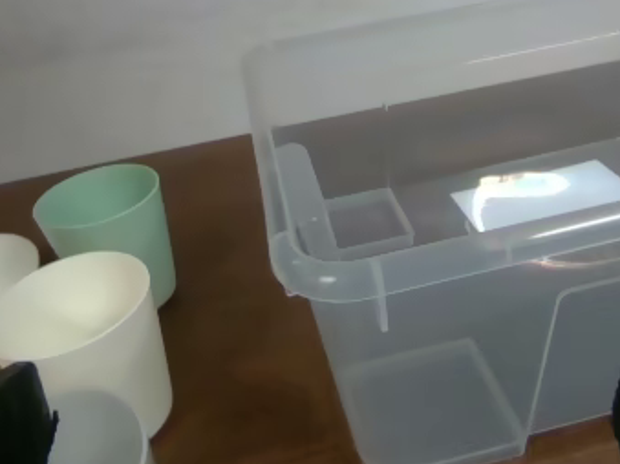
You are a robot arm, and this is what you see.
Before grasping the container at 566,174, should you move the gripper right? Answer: yes
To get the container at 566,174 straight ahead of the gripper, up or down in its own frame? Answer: Down.
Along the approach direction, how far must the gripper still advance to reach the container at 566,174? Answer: 345 millimetres.
